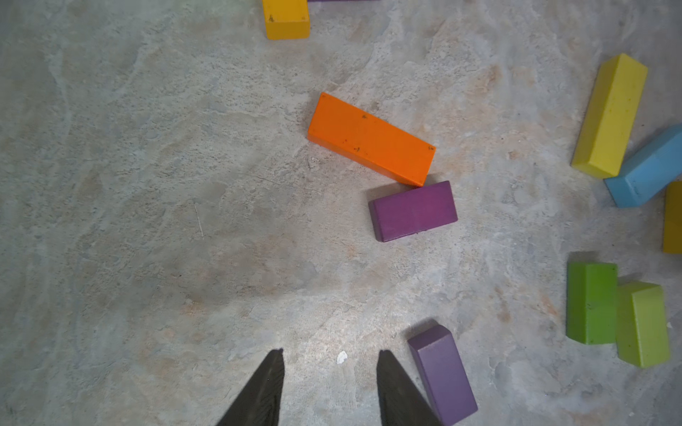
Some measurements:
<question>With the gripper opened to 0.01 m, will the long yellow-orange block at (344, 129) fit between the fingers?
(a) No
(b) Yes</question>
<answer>a</answer>
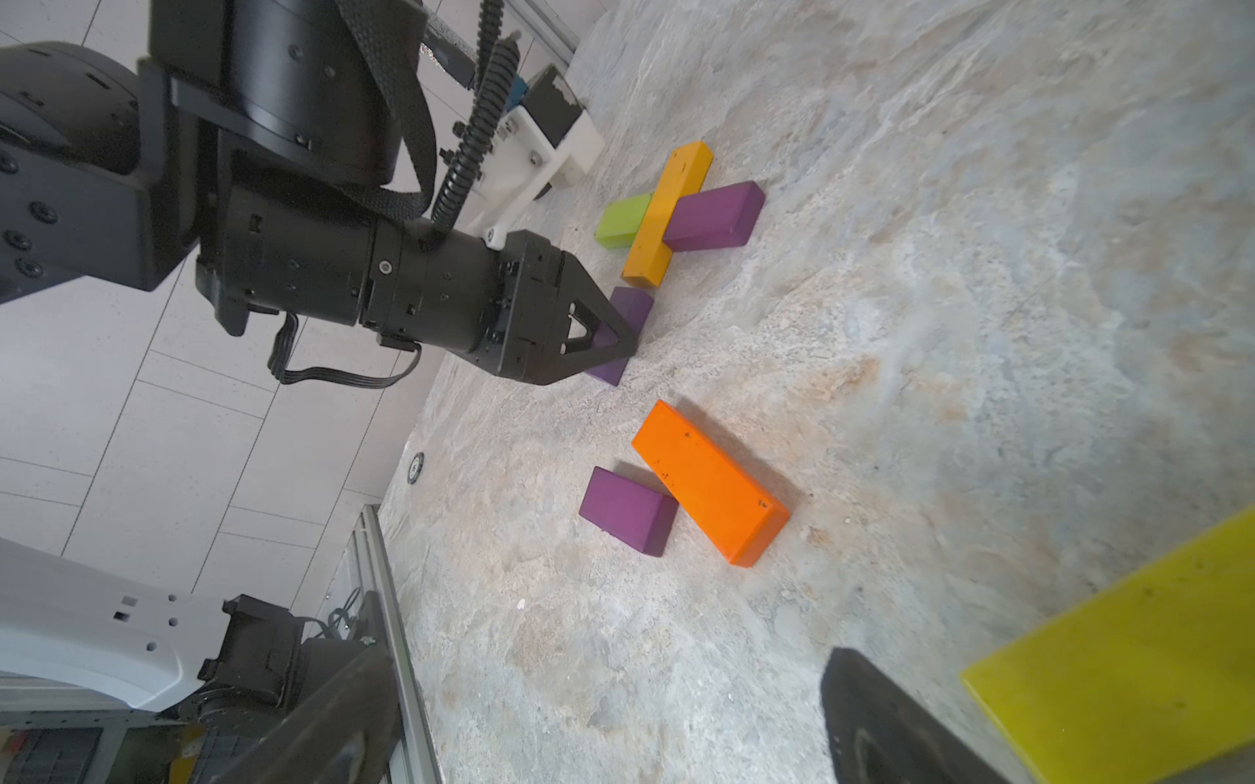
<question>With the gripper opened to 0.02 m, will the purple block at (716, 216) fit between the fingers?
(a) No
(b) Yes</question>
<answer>a</answer>
